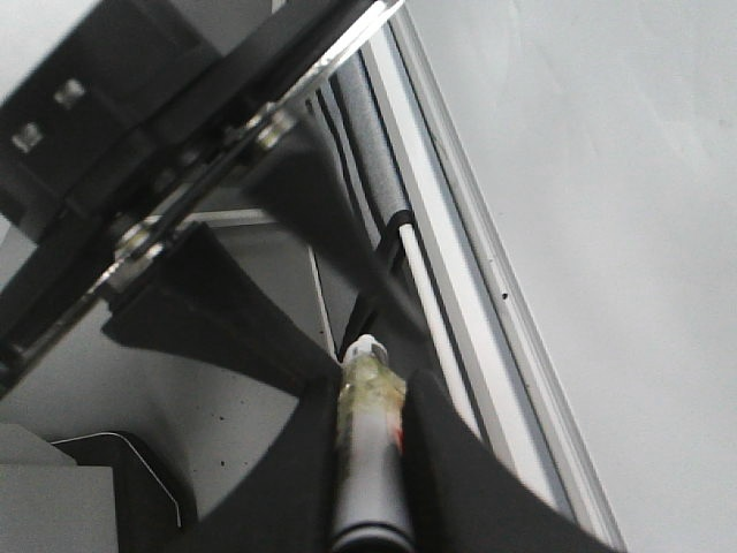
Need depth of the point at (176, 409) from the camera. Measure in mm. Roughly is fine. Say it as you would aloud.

one thousand twenty-five millimetres

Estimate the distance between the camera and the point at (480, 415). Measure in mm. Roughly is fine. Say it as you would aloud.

three hundred six millimetres

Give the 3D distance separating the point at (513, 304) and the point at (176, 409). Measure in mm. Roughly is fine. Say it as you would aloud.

eight hundred ninety-six millimetres

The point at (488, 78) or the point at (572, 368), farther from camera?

the point at (488, 78)

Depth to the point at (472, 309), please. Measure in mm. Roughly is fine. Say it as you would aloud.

three hundred fifteen millimetres

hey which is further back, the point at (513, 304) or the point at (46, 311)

the point at (513, 304)

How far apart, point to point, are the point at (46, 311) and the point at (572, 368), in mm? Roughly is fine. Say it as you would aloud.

two hundred two millimetres

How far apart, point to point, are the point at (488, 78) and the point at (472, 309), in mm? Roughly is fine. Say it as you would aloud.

one hundred twenty-two millimetres

